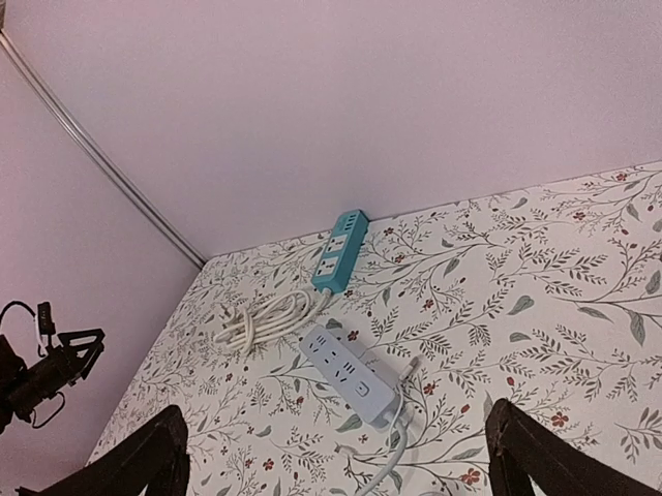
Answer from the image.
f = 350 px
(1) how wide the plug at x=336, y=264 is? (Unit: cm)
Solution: Approximately 5.5 cm.
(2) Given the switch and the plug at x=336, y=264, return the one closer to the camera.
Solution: The switch.
